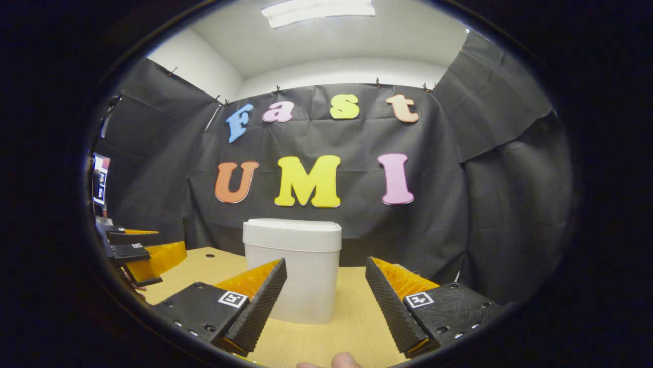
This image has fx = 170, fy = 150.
Check whether the distance from the camera to the bin at x=293, y=271 exceeds 39 cm. Return JSON.
Answer: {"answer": false}
Along the viewing direction, how far away is the surface at x=286, y=108 in centimeters? Return JSON.
Answer: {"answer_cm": 101.7}
I'm trying to figure out how much farther back the surface at x=343, y=154 is than the surface at x=253, y=254. Any idea in centimeters? Return JSON.
Answer: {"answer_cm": 61.1}
